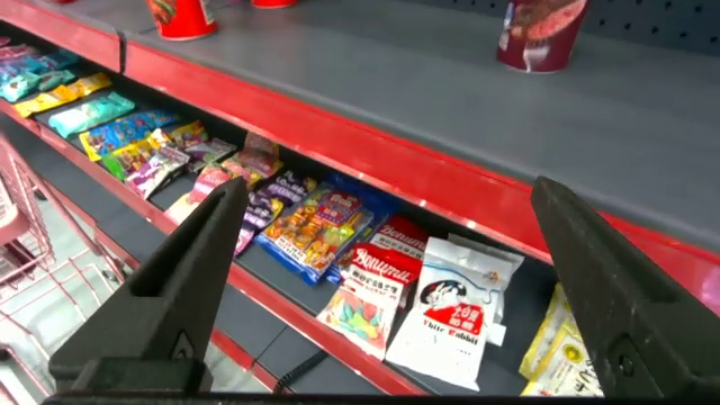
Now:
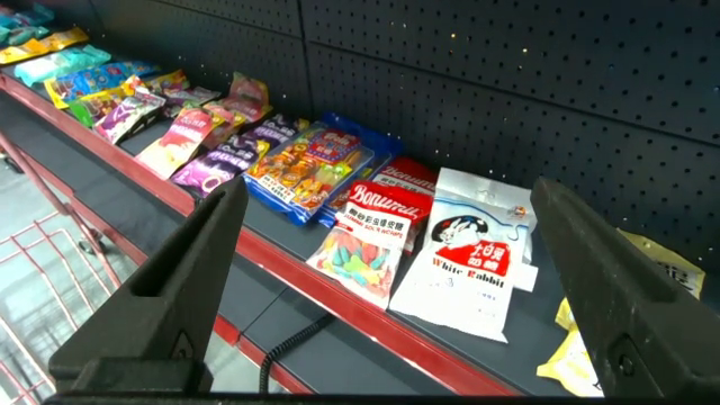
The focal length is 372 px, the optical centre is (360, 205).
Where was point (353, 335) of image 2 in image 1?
hidden
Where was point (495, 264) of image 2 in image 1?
[471, 325]
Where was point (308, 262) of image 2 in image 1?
[318, 317]
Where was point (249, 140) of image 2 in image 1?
[264, 197]
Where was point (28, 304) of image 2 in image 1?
[58, 330]
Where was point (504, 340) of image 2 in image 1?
[476, 388]
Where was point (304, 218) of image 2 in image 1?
[314, 278]
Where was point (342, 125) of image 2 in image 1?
[345, 186]
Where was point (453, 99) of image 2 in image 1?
hidden
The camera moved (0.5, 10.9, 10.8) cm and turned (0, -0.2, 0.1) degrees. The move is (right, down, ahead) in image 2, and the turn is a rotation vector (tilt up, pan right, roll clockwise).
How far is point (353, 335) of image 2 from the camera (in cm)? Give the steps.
In image 1: hidden, so can't triangulate
Depth by eye ≈ 85.9 cm
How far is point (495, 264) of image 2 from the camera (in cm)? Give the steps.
In image 1: (471, 325)
Lens distortion: small
Without the rotation = (471, 325) rotated by (0, 0.2, -0.1) degrees = (473, 325)
Parallax in y = 325 - 264 = 61 px
Pixels from centre = 325 - 205 = 120 px
Depth = (focal length × move down - pixels from centre × move ahead) / parallax = (372 × 10.9 - 120 × 10.8) / 61 = (4054.8 - 1296) / 61 = 2758.8 / 61 = 45.2 cm
